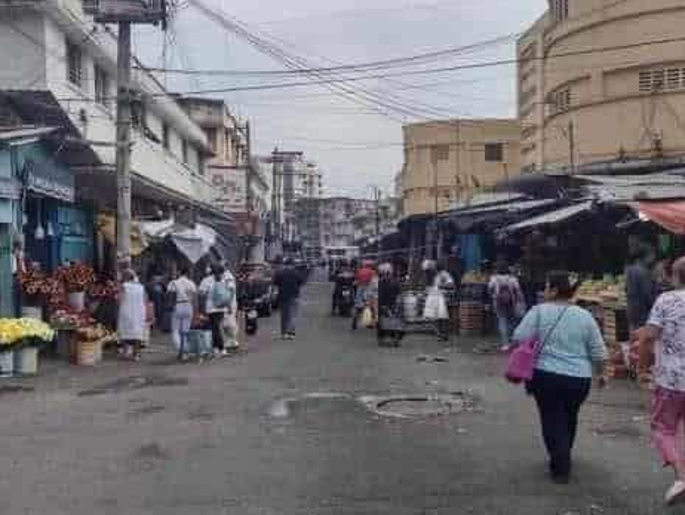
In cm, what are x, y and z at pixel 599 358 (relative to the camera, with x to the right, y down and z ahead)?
(198, 78, 750)

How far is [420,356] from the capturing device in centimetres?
1751

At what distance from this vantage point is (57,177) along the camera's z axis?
20132mm

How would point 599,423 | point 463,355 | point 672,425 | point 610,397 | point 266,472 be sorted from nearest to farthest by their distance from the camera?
point 672,425 → point 266,472 → point 599,423 → point 610,397 → point 463,355

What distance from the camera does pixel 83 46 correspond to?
2587 cm

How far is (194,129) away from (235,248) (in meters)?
5.66

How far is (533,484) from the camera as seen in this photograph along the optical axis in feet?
24.3

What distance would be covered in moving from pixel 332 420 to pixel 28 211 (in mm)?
11065

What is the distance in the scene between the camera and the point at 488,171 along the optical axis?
56542mm

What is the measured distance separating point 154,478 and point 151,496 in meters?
0.63

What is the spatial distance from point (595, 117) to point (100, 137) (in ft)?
45.3

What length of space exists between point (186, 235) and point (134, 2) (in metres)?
6.66

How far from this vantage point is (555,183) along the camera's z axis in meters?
21.3

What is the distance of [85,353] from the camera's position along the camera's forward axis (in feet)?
57.3

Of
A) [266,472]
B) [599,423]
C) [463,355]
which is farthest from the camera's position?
[463,355]

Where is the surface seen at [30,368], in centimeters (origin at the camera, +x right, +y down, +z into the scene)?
(-502, 180, 1599)

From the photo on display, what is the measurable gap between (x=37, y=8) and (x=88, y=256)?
19.0 feet

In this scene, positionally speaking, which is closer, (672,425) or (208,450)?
(672,425)

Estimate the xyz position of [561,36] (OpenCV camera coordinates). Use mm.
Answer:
(6446, -6505, 29001)

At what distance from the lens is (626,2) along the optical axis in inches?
1032

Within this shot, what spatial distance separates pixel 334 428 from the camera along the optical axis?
1005cm

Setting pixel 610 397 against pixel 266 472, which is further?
pixel 610 397

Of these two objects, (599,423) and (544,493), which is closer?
(544,493)
